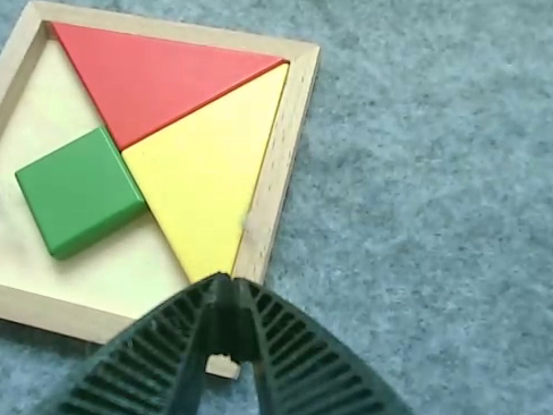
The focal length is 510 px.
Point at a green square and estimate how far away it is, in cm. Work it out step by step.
Pixel: (78, 191)
Opposite edges: (34, 218), (127, 168)
Apparent span = sqrt((127 - 34)**2 + (218 - 168)**2) = 106 px
Physical span ~ 3.4 cm
Distance = focal length * physical span / apparent span = 510 * 3.4 / 106 = 16.4 cm
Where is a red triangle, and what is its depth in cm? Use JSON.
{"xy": [154, 73], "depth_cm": 18.8}
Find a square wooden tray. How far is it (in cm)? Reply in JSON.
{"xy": [292, 141], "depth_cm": 17.4}
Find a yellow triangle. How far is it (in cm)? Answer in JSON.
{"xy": [206, 180], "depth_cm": 17.0}
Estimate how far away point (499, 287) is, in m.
0.15
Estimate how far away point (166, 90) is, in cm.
18.5
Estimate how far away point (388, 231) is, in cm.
16.5
